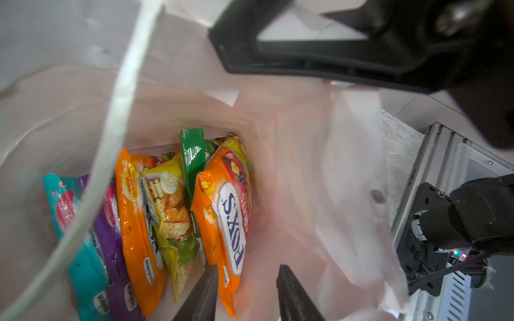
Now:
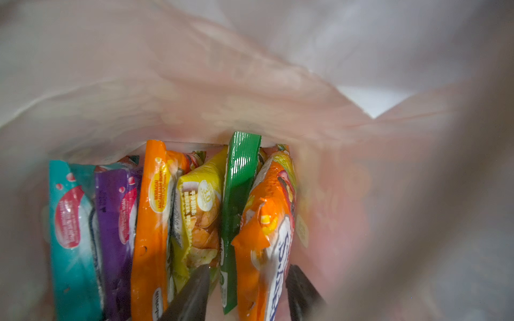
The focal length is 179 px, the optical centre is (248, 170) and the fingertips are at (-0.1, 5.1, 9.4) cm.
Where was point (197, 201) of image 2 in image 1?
[161, 186]
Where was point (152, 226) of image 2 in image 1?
[131, 211]
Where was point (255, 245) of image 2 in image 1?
[202, 204]
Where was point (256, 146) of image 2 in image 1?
[200, 137]
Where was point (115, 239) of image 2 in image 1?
[105, 224]
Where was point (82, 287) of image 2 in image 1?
[89, 262]
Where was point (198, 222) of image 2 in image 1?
[167, 203]
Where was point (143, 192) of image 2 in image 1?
[118, 187]
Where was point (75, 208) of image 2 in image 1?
[70, 206]
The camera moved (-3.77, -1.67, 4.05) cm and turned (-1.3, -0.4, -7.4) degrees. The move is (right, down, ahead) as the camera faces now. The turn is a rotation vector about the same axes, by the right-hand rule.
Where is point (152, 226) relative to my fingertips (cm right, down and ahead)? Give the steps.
Match in image 1: (131, 211)
Lens distortion: small
Corrected for the turn = (131, 211) rotated by (1.3, 0.4, 7.4) degrees = (129, 191)
Shift in y = 191 - 226 = -35 px
Pixels from centre = 191 - 170 = 21 px
Depth = (focal length * move down - pixels from centre * move ahead) / shift = (179 * (-1.67) - 21 * 4.05) / (-35) = (-298.93 - 85.05) / (-35) = -383.98 / (-35) = 11.0 cm
Right of the camera ~ -5.9 cm
Down from the camera ~ 3.2 cm
Offset = (right, down, depth) - fingertips = (-5.9, 3.2, 11.0) - (-0.1, 5.1, 9.4) = (-5.8, -1.9, 1.6) cm
Between the fingers? no
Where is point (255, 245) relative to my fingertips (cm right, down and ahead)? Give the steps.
Match in image 1: (202, 204)
Lens distortion: small
Corrected for the turn = (202, 204) rotated by (1.3, 0.4, 7.4) degrees = (200, 194)
Shift in x = 200 - 255 = -55 px
Pixels from centre = 200 - 248 = -48 px
Depth = (focal length * move right - pixels from centre * move ahead) / shift = (179 * (-3.77) - (-48) * 4.05) / (-55) = (-674.83 - (-194.4)) / (-55) = -480.43 / (-55) = 8.7 cm
Right of the camera ~ 0.3 cm
Down from the camera ~ 3.4 cm
Offset = (right, down, depth) - fingertips = (0.3, 3.4, 8.7) - (-0.1, 5.1, 9.4) = (0.4, -1.7, -0.7) cm
Between the fingers? maybe
